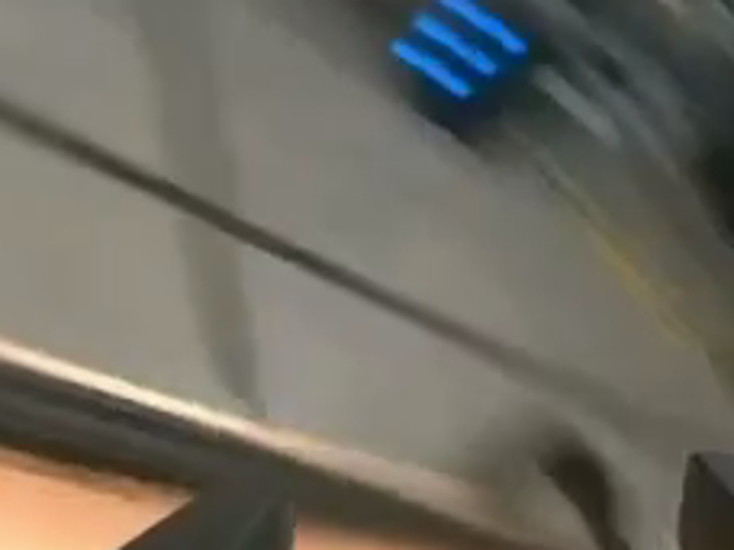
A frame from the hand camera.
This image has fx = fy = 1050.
nearer to lens (the surface at (700,98) / the surface at (487,429)): The surface at (487,429)
the surface at (651,403) distance from viewpoint: 3.68 m
more remote of the surface at (262,400) and the surface at (165,24): The surface at (165,24)
estimated 3D distance, the surface at (651,403) to the surface at (391,381): 1.60 m
